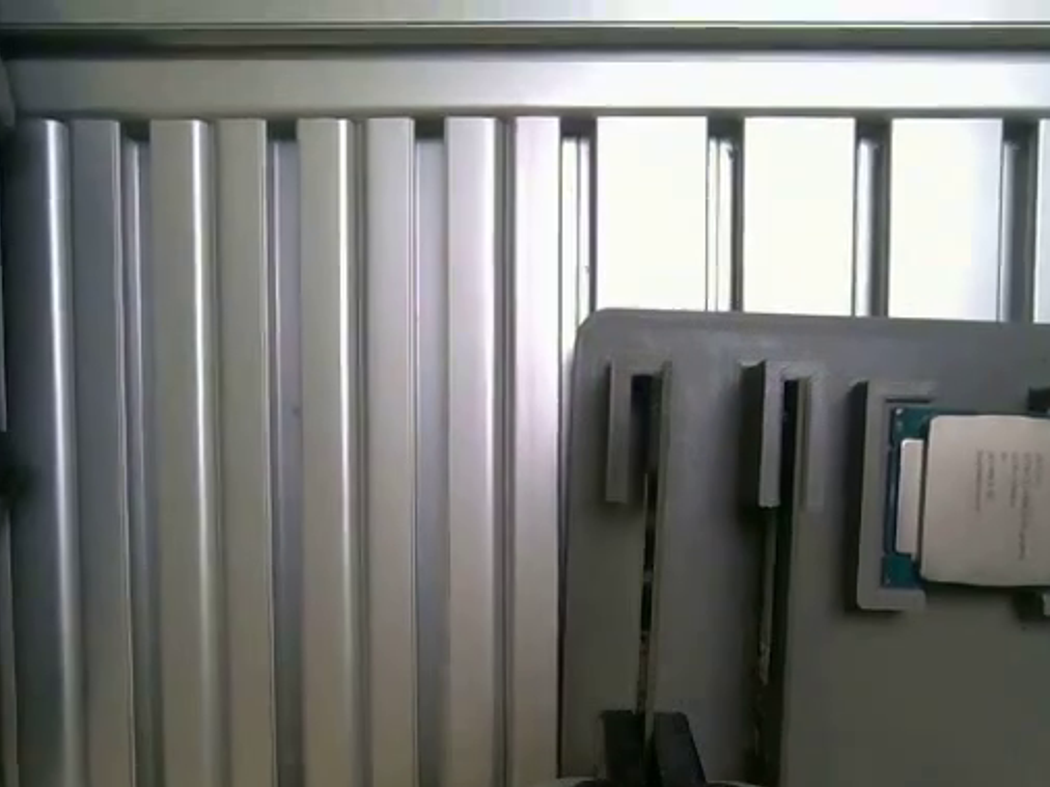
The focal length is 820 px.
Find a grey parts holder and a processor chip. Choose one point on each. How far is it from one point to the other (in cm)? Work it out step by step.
Grey parts holder: at (1009, 717), depth ≈ 21.7 cm
Processor chip: at (999, 472), depth ≈ 20.0 cm
Gap across the image ≈ 6.6 cm
Depth gap = 21.7 - 20.0 = 1.7 cm
Distance = √(gap across the image² + depth gap²) = √(6.6² + 1.7²) = 6.8 cm
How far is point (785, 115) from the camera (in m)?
0.22
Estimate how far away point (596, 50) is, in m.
0.22
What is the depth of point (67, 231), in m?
0.22
